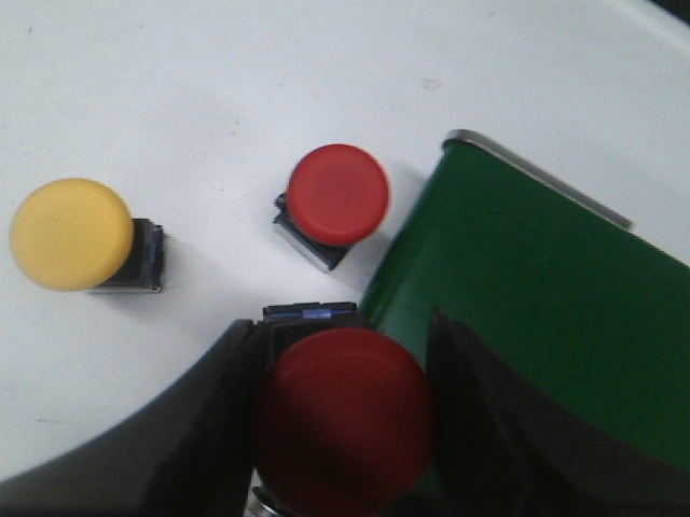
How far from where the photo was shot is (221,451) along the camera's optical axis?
87 mm

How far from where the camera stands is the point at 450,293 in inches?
7.84

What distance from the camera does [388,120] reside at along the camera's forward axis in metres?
0.28

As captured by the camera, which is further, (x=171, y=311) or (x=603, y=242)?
(x=171, y=311)

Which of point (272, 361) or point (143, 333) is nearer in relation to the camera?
point (272, 361)

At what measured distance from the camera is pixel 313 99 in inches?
10.99

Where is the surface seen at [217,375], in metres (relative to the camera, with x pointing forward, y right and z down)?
(0.094, -0.023, 0.025)

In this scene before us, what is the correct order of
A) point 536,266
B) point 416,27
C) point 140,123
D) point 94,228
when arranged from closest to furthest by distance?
point 94,228 < point 536,266 < point 140,123 < point 416,27

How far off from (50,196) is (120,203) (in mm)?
22

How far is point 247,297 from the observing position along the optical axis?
0.26 metres

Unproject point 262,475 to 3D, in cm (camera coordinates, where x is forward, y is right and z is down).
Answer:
(10.7, -1.7, 4.9)

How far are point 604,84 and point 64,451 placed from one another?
1.096ft

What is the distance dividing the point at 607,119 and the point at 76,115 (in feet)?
0.93

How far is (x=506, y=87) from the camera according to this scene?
297mm

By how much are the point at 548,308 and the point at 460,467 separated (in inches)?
4.75

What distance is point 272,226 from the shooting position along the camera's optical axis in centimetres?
26.4

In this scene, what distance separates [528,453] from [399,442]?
0.127ft

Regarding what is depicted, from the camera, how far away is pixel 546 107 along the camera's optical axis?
11.75 inches

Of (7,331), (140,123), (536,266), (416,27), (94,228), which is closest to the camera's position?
(94,228)

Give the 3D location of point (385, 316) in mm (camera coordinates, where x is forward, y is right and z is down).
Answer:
(196, 15, 30)

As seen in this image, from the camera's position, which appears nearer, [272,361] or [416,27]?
[272,361]

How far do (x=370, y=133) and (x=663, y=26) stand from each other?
0.19 m

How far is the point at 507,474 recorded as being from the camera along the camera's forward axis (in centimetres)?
7.8
